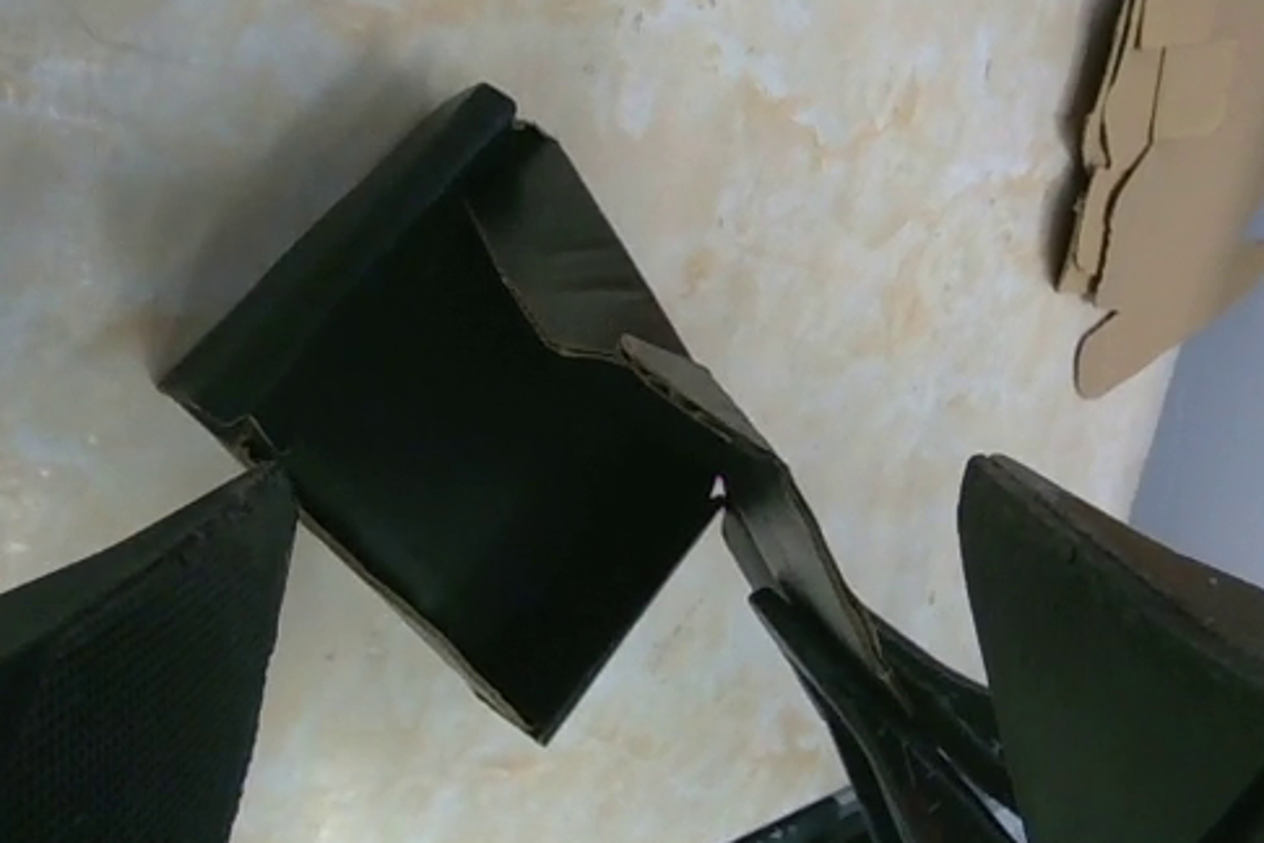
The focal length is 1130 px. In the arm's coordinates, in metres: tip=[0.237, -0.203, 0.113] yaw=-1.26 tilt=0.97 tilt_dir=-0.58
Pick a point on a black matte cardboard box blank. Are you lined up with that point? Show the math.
Black matte cardboard box blank: pixel (417, 373)
Going straight down, the gripper lands at: (297, 350)
Offset right in the picture ≈ 0.037 m
Offset up in the picture ≈ -0.018 m
Picture right, in the arm's axes = (cos(yaw), sin(yaw)) = (cos(-1.26), sin(-1.26)) = (0.306, -0.952)
Picture up, in the arm's axes = (-sin(yaw), cos(yaw)) = (0.952, 0.306)
Move = offset right · picture right + offset up · picture up = 0.037 · (0.306, -0.952) + (-0.018) · (0.952, 0.306) = (-0.006, -0.041) m
Target = tip + move = (0.237, -0.203) + (-0.006, -0.041) = (0.231, -0.244) m
Length of the move = √((-0.006)² + (-0.041)²) = 0.041 m
Lined up (within 0.02 m)? 0.041 ≥ 0.02, so no
